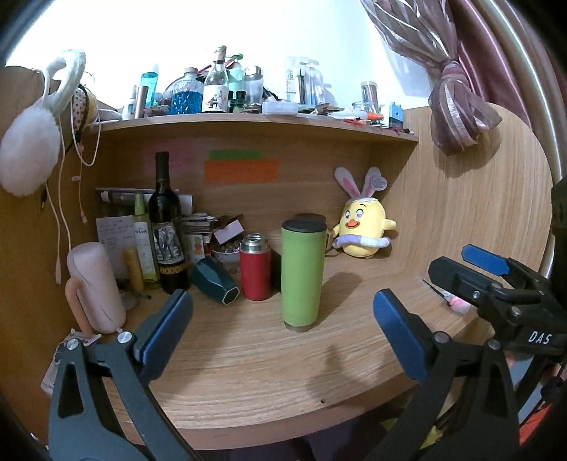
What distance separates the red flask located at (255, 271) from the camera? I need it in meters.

0.399

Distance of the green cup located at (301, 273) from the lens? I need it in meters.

0.301

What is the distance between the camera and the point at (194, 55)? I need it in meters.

0.439

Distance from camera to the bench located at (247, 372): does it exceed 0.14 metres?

Yes

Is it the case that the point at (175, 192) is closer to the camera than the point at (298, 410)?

No

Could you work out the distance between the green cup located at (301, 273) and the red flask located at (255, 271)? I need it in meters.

0.126

